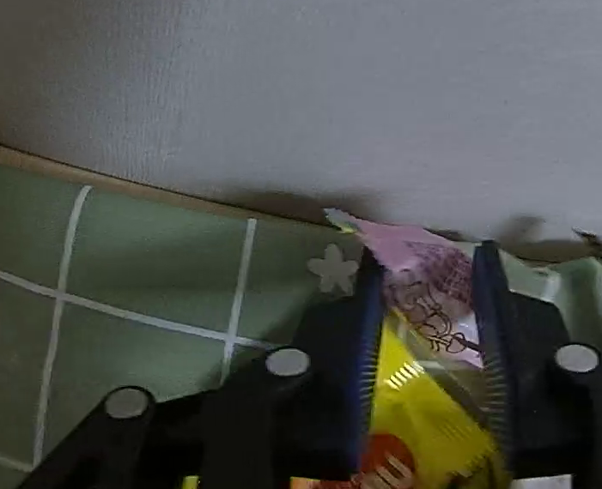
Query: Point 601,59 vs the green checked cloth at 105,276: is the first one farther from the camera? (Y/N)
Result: N.
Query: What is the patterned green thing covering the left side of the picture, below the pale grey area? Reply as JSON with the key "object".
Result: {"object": "green cloth with white grid lines"}
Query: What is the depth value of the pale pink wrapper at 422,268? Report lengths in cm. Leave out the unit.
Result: 13.7
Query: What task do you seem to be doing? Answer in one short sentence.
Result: I seem to be picking up a small wrapped packet with my gripper.
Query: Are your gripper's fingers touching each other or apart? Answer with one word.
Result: Apart
